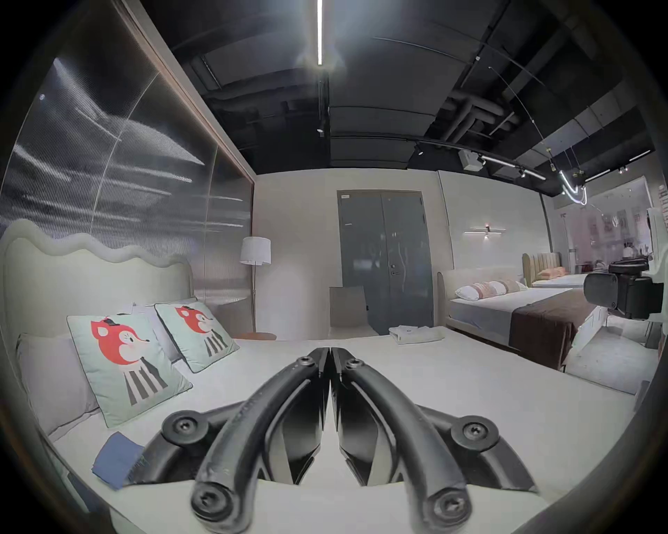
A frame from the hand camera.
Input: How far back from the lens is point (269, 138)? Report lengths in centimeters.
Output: 307.7
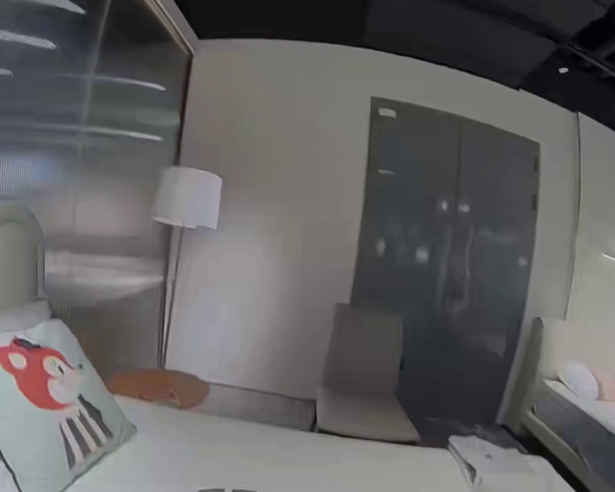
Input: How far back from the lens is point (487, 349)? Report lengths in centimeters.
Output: 265.1
